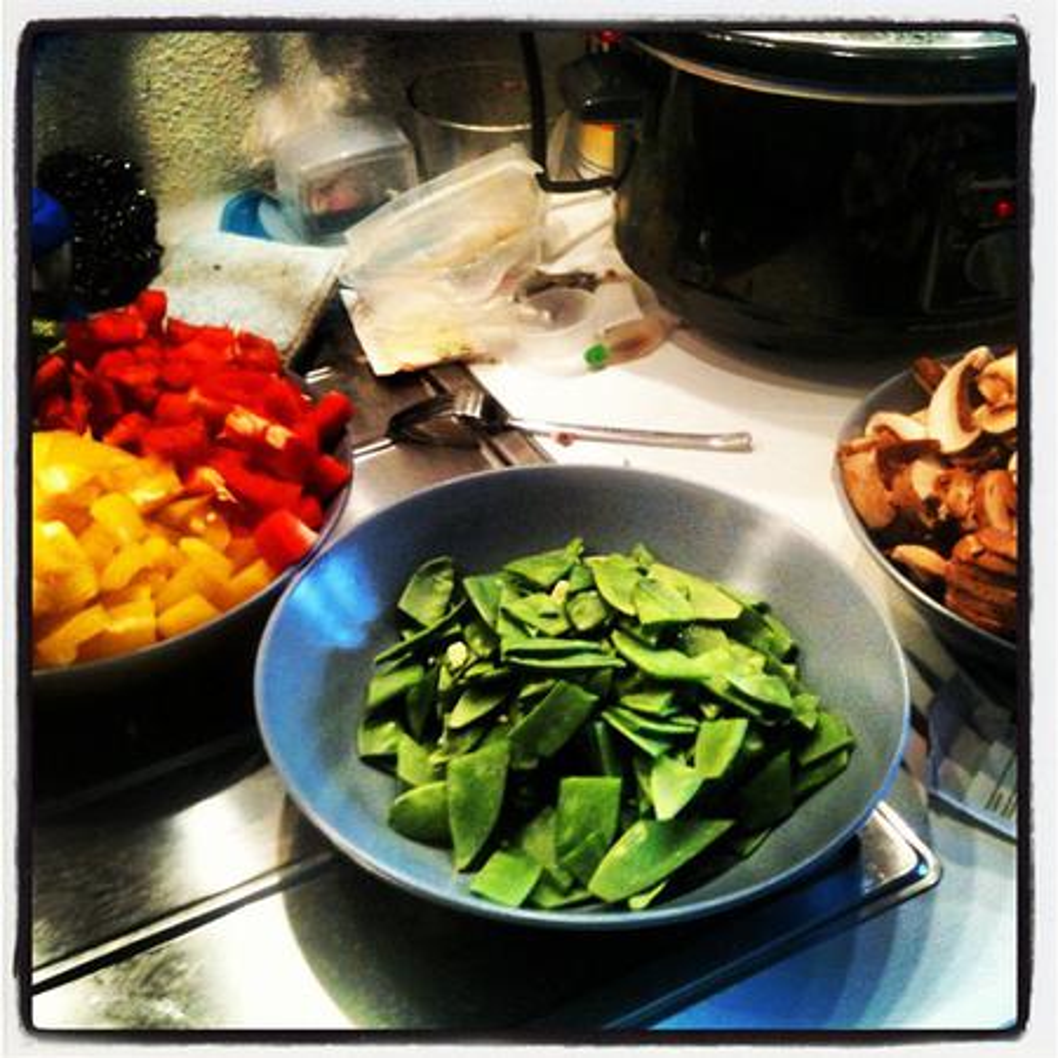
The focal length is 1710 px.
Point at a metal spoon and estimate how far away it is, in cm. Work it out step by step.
Position in the image: (492, 417)
Endpoints: (393, 417), (751, 445)
Size in the image = √((751 - 393)² + (445 - 417)²) = 359 px
Physical size ≈ 19.0 cm
Distance = focal length · physical size / size in the image = 1710 · 19.0 / 359 = 90.5 cm
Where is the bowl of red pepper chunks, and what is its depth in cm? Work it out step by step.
Position in the image: (172, 492)
Endpoints: (88, 694), (229, 327)
Size in the image = √((229 - 88)² + (694 - 327)²) = 393 px
Physical size ≈ 17.3 cm
Distance = focal length · physical size / size in the image = 1710 · 17.3 / 393 = 75.3 cm
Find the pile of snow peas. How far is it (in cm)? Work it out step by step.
Position in the image: (593, 727)
Endpoints: (367, 708), (852, 746)
Size in the image = √((852 - 367)² + (746 - 708)²) = 486 px
Physical size ≈ 19.1 cm
Distance = focal length · physical size / size in the image = 1710 · 19.1 / 486 = 67.2 cm
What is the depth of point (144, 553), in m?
0.72
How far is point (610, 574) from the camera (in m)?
0.72
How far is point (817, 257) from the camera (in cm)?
85.6
